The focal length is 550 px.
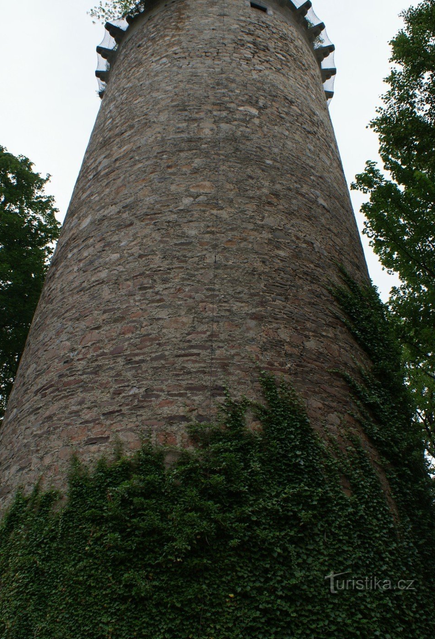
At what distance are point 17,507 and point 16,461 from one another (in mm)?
515

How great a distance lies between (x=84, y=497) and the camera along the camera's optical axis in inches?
160

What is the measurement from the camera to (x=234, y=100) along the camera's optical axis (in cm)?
682

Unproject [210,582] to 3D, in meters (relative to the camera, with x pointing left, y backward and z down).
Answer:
(0.05, -3.55, 1.68)

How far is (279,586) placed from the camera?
3544 millimetres

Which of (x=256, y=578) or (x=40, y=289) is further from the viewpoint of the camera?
(x=40, y=289)

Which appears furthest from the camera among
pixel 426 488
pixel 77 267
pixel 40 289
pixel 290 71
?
pixel 40 289

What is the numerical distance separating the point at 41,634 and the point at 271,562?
1.58 m

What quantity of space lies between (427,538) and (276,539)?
140 centimetres

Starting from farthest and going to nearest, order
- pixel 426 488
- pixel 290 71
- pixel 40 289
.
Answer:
1. pixel 40 289
2. pixel 290 71
3. pixel 426 488

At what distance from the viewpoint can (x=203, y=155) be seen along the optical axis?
6.11 meters

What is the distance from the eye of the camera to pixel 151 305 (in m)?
4.96

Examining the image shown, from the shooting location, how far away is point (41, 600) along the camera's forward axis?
377cm

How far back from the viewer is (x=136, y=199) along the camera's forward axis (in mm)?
5933

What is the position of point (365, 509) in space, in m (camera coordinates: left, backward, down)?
(-1.09, -4.12, 1.41)

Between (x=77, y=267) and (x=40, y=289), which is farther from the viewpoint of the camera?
(x=40, y=289)

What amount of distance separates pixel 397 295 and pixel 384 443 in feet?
6.56

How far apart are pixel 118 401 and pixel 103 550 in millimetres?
1153

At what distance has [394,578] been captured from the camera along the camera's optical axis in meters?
3.85

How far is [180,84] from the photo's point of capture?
7073 mm

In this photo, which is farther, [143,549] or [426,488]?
[426,488]

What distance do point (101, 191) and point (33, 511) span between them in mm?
3772

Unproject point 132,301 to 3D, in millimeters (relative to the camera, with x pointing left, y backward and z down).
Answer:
(793, -5071, -166)
